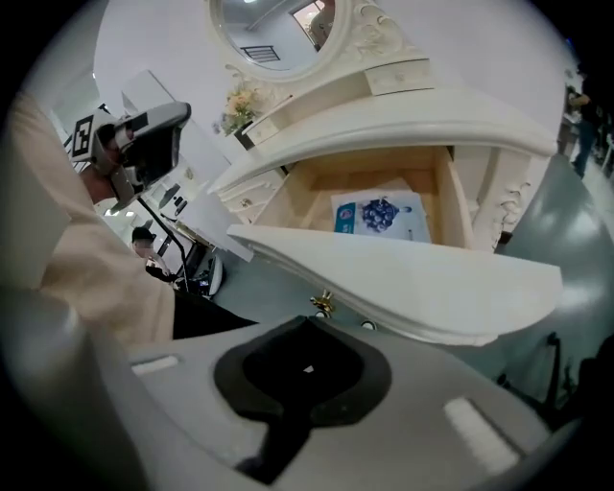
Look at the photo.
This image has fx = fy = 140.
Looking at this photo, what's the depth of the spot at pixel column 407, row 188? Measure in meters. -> Around 0.241 m.
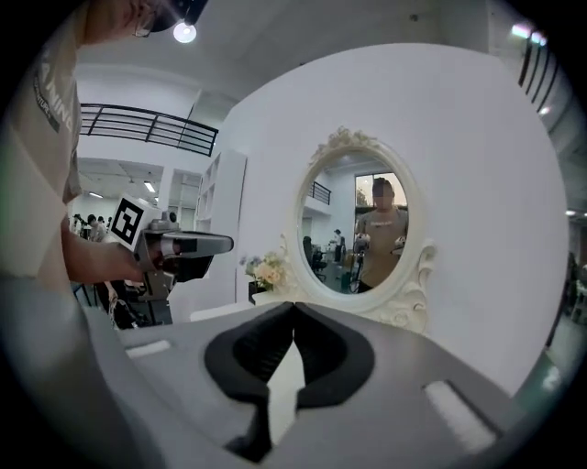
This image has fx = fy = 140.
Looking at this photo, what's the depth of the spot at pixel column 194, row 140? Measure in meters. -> Around 2.637 m.
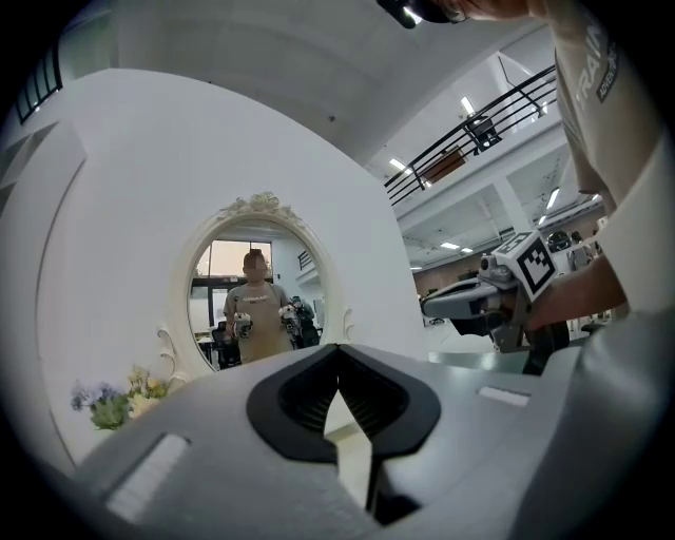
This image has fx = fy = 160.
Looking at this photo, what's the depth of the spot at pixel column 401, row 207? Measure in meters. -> Around 3.097 m.
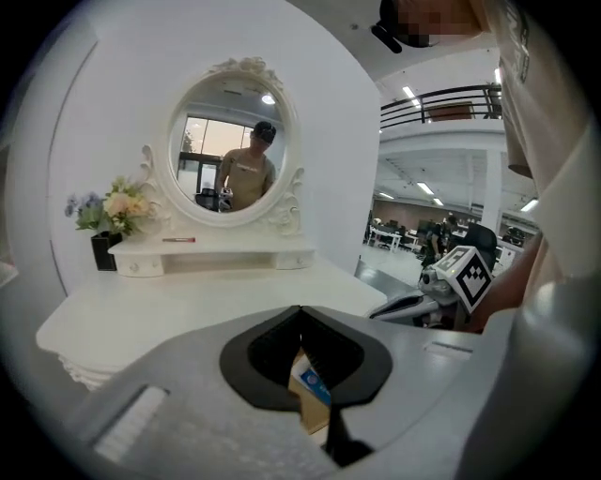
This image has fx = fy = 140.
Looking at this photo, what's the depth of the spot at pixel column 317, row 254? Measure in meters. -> Around 0.795 m.
